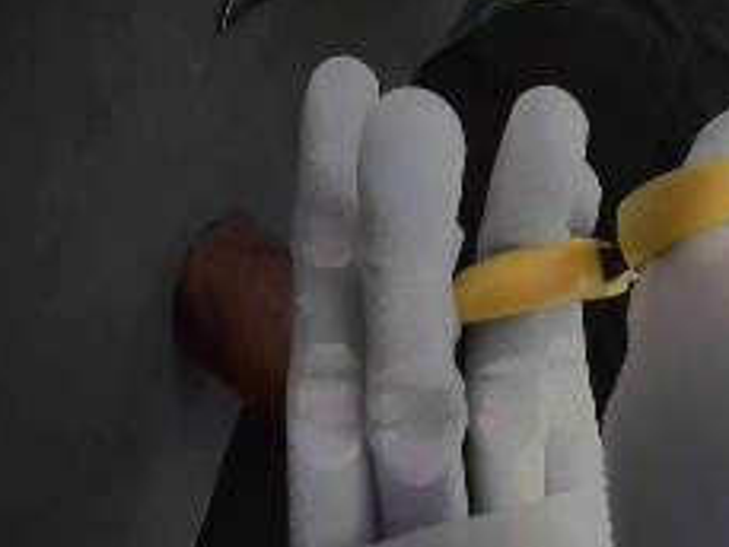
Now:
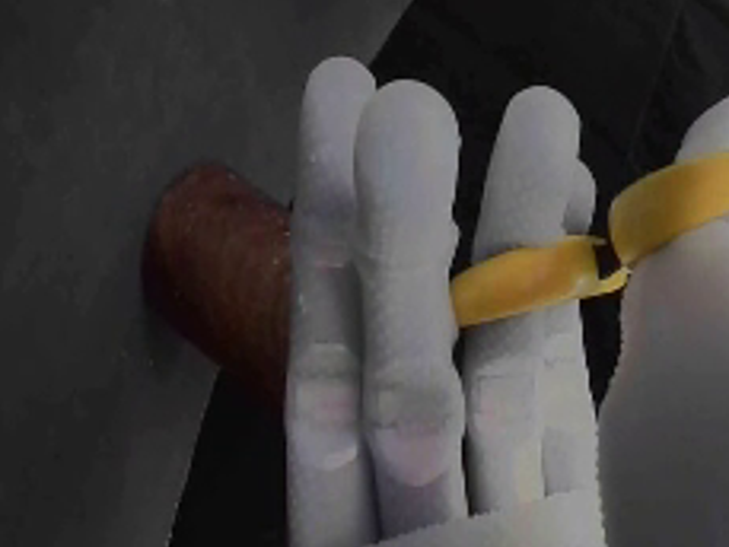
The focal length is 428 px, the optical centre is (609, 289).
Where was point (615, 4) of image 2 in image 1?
[619, 57]
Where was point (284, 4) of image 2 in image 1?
[304, 74]
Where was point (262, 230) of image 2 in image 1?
[285, 278]
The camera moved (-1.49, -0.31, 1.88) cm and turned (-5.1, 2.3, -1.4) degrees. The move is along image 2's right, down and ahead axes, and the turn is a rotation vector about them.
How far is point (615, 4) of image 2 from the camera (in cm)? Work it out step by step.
Match in image 1: (619, 57)
Lens distortion: too large to triangulate
Estimated depth ~ 86.6 cm
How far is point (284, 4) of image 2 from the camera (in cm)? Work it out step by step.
Match in image 1: (304, 74)
Lens distortion: too large to triangulate
Estimated depth ~ 19.2 cm
